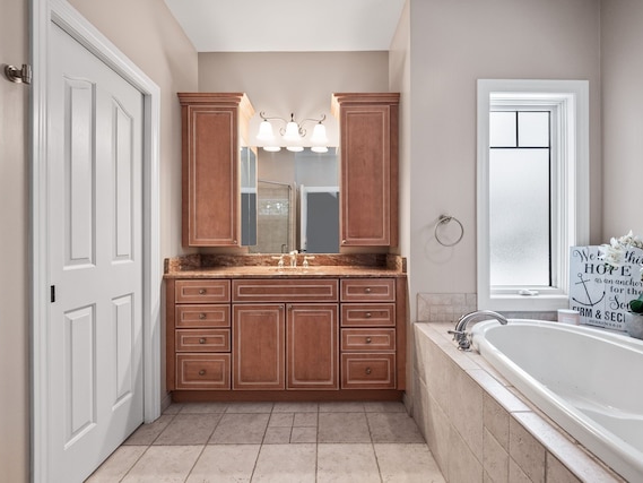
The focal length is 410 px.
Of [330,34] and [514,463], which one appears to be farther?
[330,34]

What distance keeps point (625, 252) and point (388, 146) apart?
5.09ft

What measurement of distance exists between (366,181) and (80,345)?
196 cm

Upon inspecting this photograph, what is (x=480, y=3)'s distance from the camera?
246 centimetres

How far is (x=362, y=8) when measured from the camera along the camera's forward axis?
8.87ft

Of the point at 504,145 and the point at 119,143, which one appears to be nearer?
the point at 119,143

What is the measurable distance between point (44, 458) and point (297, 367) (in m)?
1.43

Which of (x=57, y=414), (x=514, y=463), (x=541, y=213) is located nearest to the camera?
(x=514, y=463)

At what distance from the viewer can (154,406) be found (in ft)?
8.32

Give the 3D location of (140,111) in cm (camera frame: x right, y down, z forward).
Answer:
(-105, -76, 244)

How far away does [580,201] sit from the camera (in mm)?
2478

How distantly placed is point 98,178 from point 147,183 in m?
0.48

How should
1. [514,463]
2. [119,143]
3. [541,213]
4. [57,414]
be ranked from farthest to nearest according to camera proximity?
[541,213] > [119,143] > [57,414] > [514,463]

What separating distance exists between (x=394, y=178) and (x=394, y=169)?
0.21ft

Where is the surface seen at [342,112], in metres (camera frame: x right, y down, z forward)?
(0.15, -0.92, 2.93)

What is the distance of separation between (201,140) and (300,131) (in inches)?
31.1

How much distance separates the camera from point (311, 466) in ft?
6.54

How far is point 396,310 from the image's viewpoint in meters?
2.65

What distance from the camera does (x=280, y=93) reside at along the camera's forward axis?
3337mm

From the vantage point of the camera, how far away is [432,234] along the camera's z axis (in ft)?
8.17

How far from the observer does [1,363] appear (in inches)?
54.2

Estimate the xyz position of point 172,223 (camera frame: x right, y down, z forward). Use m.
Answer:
(-1.00, -0.12, 2.82)

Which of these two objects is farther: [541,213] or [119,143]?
[541,213]
